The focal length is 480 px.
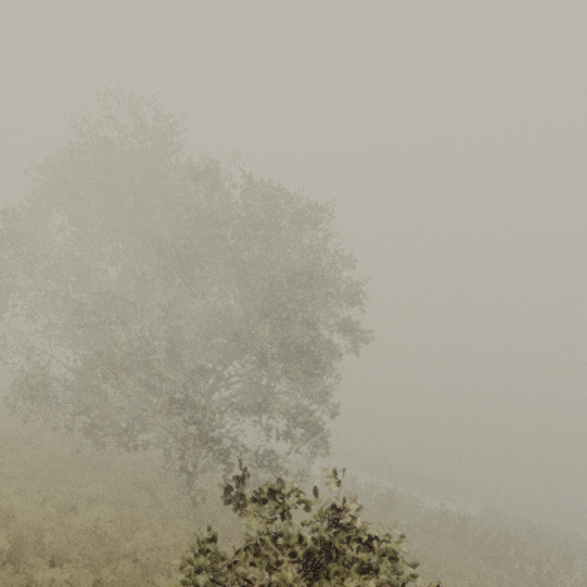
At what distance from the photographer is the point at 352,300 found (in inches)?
710

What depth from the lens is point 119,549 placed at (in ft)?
32.3

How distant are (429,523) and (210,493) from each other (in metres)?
15.9

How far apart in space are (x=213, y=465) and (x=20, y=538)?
632 cm

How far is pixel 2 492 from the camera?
454 inches

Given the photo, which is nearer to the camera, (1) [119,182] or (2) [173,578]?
(2) [173,578]

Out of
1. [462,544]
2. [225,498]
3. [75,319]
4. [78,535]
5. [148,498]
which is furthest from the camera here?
[462,544]

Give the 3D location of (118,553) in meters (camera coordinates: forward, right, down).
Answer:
(10.31, -4.09, 6.09)

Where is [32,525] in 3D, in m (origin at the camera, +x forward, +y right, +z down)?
(9.21, -5.42, 4.82)

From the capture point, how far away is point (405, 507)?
28.2m

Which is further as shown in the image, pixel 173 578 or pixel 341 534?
pixel 173 578

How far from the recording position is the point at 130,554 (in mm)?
10542

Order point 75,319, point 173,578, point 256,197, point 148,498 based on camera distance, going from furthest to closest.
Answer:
point 75,319, point 256,197, point 148,498, point 173,578

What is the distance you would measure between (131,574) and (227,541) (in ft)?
13.6

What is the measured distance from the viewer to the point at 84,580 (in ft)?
27.1

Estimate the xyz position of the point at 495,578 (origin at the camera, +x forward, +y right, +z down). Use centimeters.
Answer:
(1692, 771, 1091)

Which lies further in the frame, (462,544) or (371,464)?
(371,464)

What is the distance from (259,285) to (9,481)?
968 cm

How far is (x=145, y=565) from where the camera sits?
986 centimetres

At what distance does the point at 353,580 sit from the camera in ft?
18.0

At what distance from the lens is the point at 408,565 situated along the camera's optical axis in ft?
19.7

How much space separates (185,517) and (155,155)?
48.0 feet
